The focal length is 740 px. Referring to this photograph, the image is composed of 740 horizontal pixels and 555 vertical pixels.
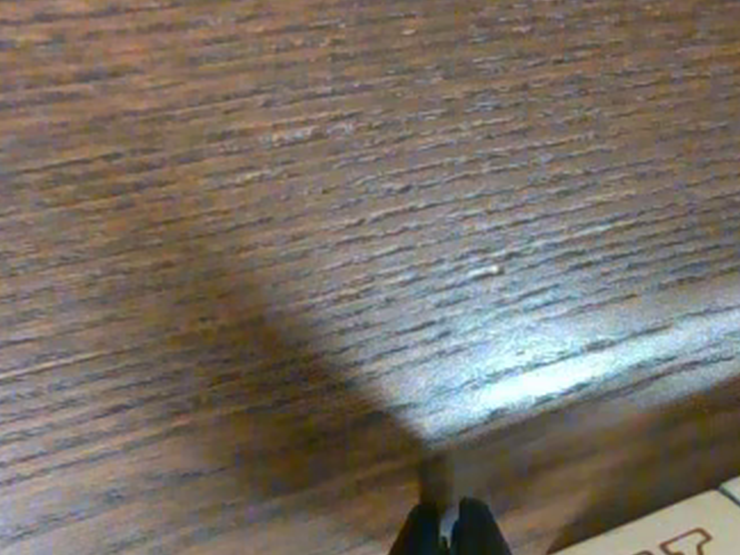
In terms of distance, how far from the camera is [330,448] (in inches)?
3.61

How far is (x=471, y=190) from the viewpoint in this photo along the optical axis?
0.280ft

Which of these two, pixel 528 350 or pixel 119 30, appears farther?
pixel 528 350

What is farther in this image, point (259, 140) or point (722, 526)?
point (722, 526)

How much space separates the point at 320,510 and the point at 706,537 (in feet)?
0.184

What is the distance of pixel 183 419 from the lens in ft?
0.280

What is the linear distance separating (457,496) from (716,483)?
0.045 metres

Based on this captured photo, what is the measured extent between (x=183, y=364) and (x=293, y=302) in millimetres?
13

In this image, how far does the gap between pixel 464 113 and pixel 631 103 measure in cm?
2.2

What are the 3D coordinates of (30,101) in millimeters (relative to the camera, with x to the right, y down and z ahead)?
(-31, -16, 71)

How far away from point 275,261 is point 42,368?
0.026 meters

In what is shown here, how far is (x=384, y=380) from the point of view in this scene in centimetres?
9.0

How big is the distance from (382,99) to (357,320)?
25mm

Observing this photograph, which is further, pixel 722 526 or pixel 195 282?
pixel 722 526

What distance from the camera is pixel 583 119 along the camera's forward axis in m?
0.086

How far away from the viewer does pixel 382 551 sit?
0.324 feet

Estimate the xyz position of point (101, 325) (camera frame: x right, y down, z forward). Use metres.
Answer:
(-0.027, 0.005, 0.080)

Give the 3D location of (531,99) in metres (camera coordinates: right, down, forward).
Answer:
(0.018, -0.020, 0.083)

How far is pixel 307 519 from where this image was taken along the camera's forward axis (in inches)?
3.70

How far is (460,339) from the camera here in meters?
0.091

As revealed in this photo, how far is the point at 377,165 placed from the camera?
0.267ft
